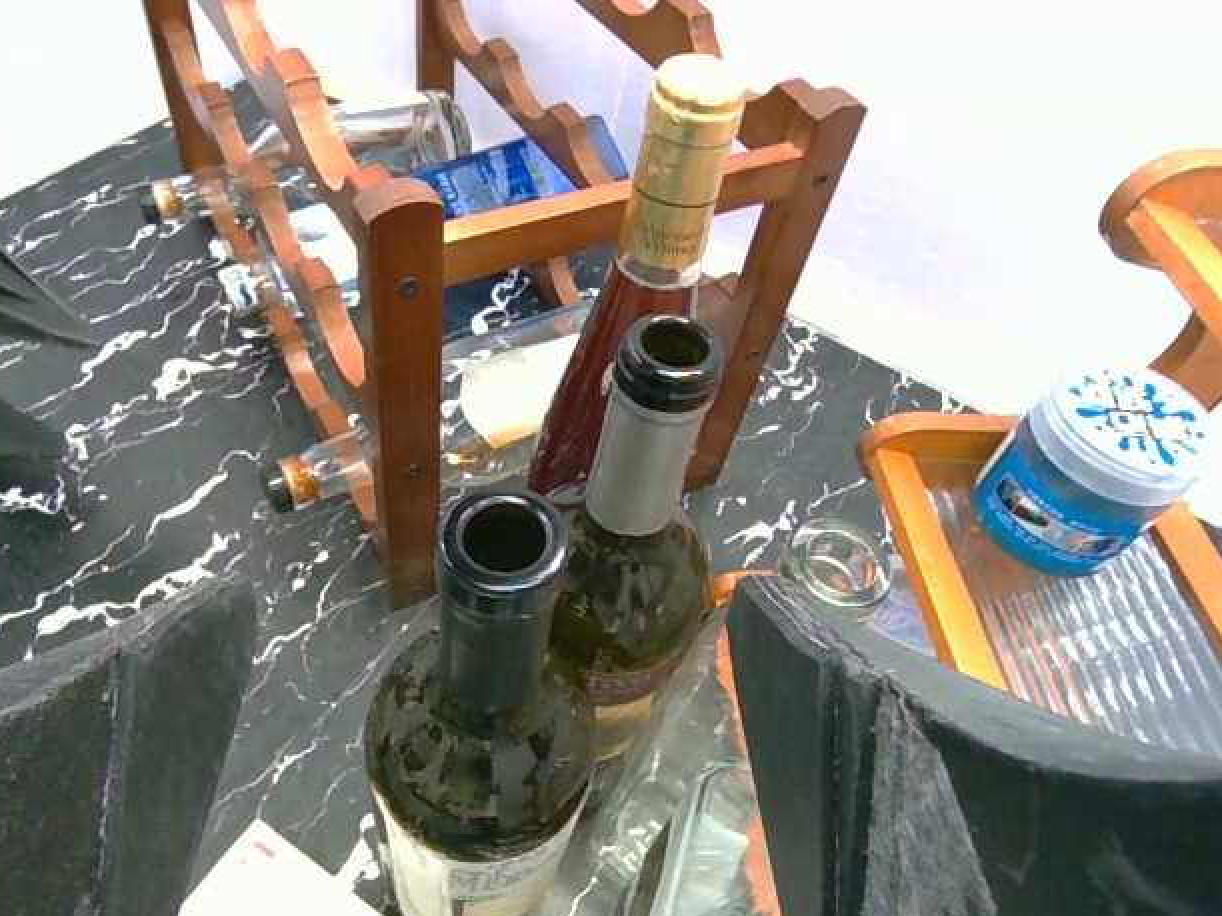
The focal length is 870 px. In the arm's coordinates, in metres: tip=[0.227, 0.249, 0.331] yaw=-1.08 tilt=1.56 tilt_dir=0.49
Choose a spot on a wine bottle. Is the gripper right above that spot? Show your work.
Wine bottle: at (483, 731)
Spot straight below the gripper: (478, 845)
Gap right in the picture ~ 0.000 m
Gap up in the picture ~ 0.019 m
Picture right, in the arm's axes = (cos(yaw), sin(yaw)) = (cos(-1.08), sin(-1.08)) = (0.471, -0.882)
Picture up, in the arm's axes = (-sin(yaw), cos(yaw)) = (0.882, 0.471)
Move = gap right * picture right + gap up * picture up = 0.000 * (0.471, -0.882) + 0.019 * (0.882, 0.471) = (0.017, 0.009) m
New position = tip + move = (0.227, 0.249) + (0.017, 0.009) = (0.244, 0.258) m
Length of the move = sqrt(0.017**2 + 0.009**2) = 0.019 m
Lined up (within 0.02 m)? 0.019 < 0.02, so yes
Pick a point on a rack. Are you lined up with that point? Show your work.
Rack: at (423, 255)
Spot straight below the gripper: (478, 845)
Gap right in the picture ~ -0.027 m
Gap up in the picture ~ 0.185 m
Picture right, in the arm's axes = (cos(yaw), sin(yaw)) = (cos(-1.08), sin(-1.08)) = (0.471, -0.882)
Picture up, in the arm's axes = (-sin(yaw), cos(yaw)) = (0.882, 0.471)
Move = gap right * picture right + gap up * picture up = -0.027 * (0.471, -0.882) + 0.185 * (0.882, 0.471) = (0.150, 0.111) m
New position = tip + move = (0.227, 0.249) + (0.150, 0.111) = (0.377, 0.360) m
Length of the move = sqrt(0.150**2 + 0.111**2) = 0.187 m
Lined up (within 0.02 m)? 0.187 >= 0.02, so no
